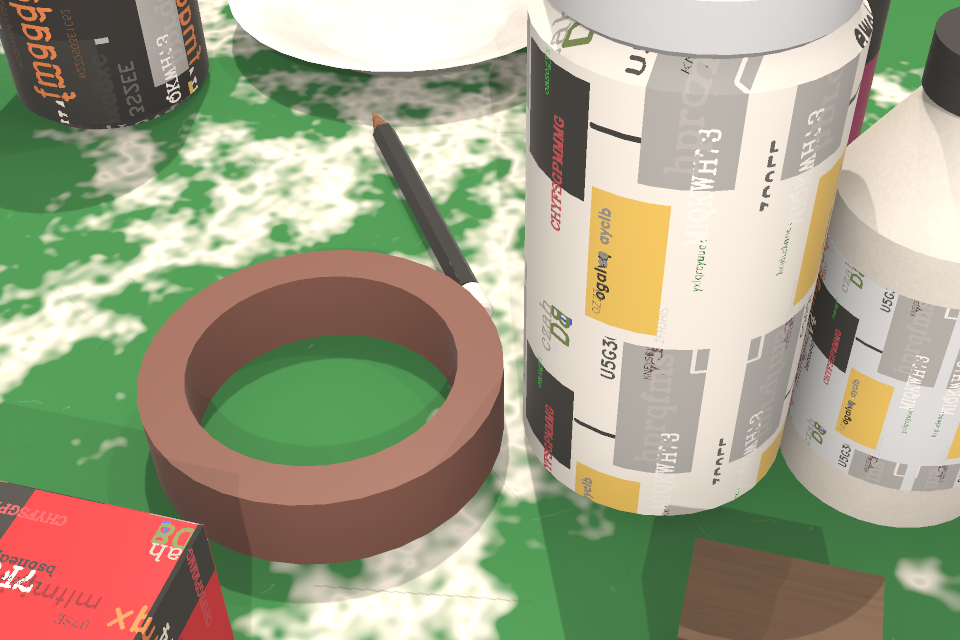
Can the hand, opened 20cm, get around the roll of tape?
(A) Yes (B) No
(A) Yes
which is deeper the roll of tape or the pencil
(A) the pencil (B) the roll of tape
(A) the pencil
